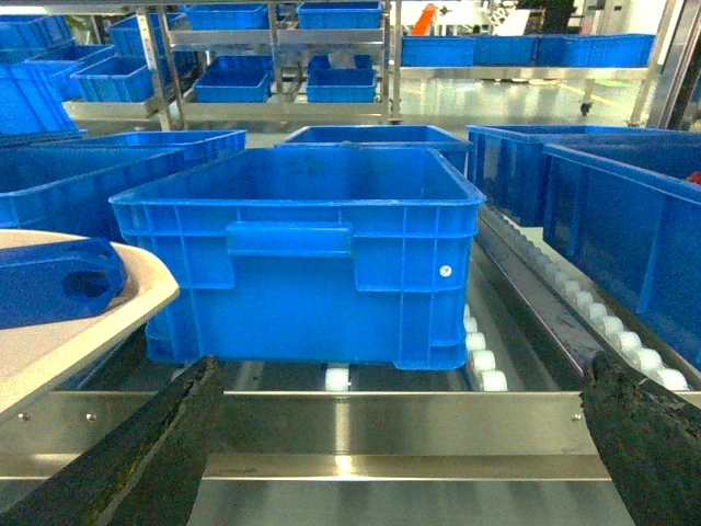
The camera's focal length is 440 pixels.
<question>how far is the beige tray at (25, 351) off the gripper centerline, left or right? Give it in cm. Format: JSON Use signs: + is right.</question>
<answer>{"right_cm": -20.0}</answer>
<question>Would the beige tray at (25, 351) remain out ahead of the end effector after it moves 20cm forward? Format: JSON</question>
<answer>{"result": false}</answer>
